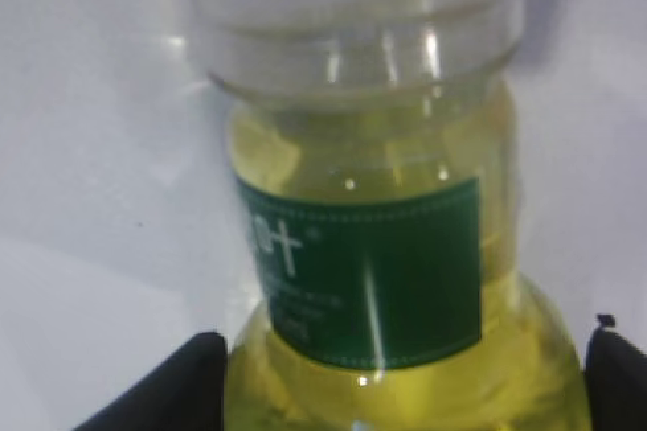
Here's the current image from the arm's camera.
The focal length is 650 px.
Question: Q: fingertip offset to the white cap @ column 318, row 1 in gripper frame? Tell me briefly.
Answer: 1.5 cm to the left, 6.6 cm up and 1.2 cm forward in the gripper frame.

Question: From the tips of the fingers, how far is it to the bottle @ column 406, row 398? Tell me briefly.
Answer: I estimate 3.1 cm.

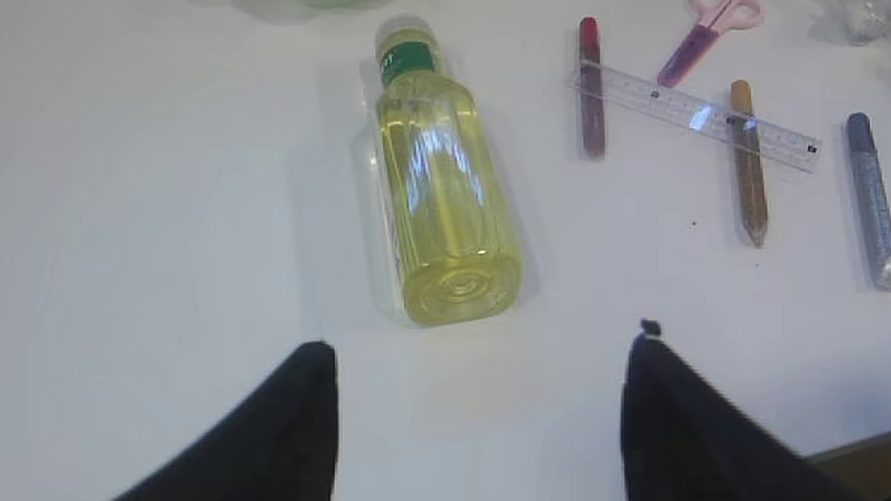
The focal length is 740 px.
Question: From the tips of the fingers, how far is it to the bottle @ column 457, row 246? Tell me briefly.
Answer: I estimate 24.4 cm.

